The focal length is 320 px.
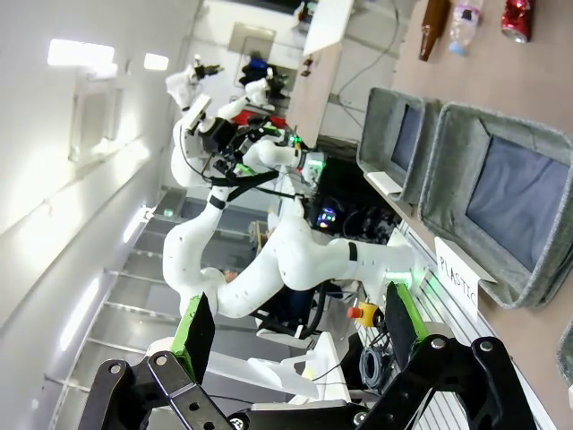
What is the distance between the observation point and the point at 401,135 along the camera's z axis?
2.667 ft

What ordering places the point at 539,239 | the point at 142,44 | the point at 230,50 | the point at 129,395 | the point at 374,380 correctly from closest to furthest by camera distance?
the point at 129,395 → the point at 539,239 → the point at 374,380 → the point at 142,44 → the point at 230,50

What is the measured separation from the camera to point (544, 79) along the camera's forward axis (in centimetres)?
36.3

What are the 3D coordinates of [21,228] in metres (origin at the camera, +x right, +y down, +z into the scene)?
(-1.945, 0.056, 1.845)

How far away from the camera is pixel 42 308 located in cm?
224.6

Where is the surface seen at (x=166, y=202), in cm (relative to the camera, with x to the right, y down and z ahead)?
(-205.9, -31.5, 535.0)

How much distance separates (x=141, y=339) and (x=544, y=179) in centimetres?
380.1

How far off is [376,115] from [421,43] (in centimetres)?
26.1

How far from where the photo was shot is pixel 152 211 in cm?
498.6

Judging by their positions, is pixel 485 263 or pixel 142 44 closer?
pixel 485 263

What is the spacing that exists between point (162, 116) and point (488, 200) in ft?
15.976

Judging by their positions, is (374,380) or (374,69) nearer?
(374,380)

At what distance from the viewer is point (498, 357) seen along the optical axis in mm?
82

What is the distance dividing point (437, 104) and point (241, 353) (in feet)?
11.732

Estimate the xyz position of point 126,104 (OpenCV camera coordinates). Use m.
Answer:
(-1.847, -1.352, 3.313)

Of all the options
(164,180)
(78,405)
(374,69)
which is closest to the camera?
(374,69)

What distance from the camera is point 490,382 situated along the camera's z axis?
7.5 centimetres

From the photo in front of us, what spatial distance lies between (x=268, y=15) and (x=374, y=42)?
123.88 inches

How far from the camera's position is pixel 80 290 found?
2975 millimetres

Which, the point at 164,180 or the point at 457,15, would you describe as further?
the point at 164,180

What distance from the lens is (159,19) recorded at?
3399 millimetres

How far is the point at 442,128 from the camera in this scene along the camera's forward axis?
19.41 inches

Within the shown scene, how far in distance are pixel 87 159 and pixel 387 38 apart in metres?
2.786
